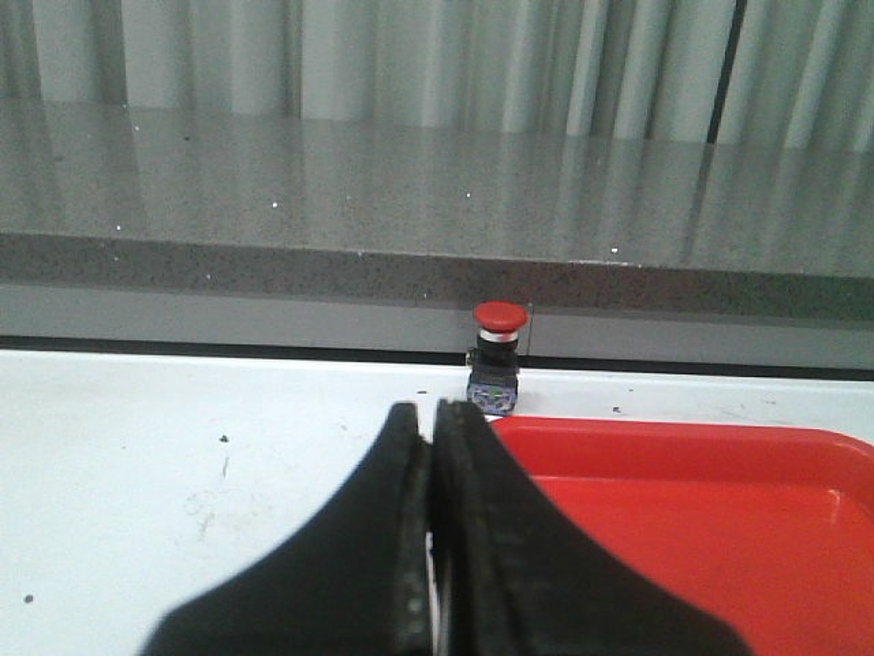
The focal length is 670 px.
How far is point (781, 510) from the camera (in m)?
0.404
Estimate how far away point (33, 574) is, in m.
0.329
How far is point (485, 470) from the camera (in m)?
0.093
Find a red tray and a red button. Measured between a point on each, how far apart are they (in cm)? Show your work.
Red tray: at (747, 520), depth ≈ 39.4 cm
Red button: at (496, 315), depth ≈ 46.8 cm
Gap across the image ≈ 18.3 cm
Depth gap = 46.8 − 39.4 = 7.4 cm
Distance = √(gap across the image² + depth gap²) = √(18.3² + 7.4²) = 19.7 cm
